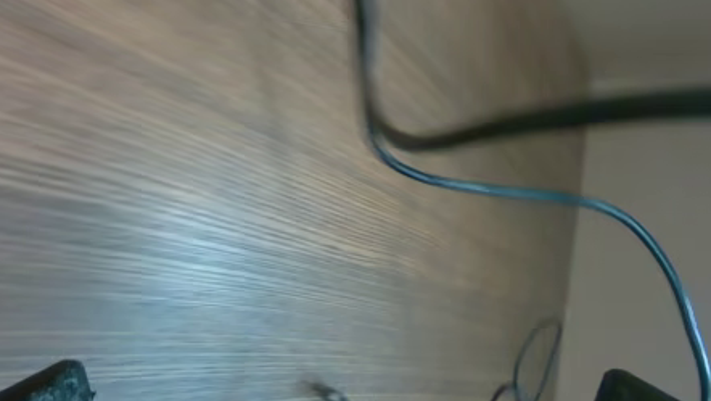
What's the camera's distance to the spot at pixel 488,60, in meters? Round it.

0.50 meters.

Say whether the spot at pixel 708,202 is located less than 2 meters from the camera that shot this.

Yes.

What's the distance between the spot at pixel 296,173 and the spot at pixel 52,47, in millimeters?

134 millimeters.

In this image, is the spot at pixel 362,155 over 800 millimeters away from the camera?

No.

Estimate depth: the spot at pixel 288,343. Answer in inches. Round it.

11 inches.

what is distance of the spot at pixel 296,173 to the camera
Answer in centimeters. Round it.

28 centimeters.

